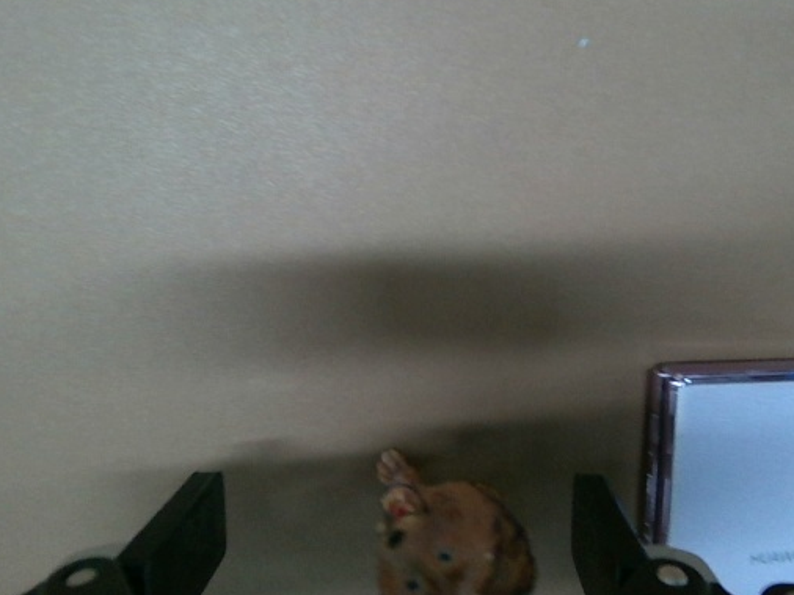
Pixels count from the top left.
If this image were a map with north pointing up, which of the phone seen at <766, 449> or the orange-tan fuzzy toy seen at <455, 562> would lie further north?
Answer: The phone.
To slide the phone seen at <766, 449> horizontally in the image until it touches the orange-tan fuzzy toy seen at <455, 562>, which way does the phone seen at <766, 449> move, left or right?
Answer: Left.
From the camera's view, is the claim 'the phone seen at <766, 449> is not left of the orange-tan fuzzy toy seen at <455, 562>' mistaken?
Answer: No.
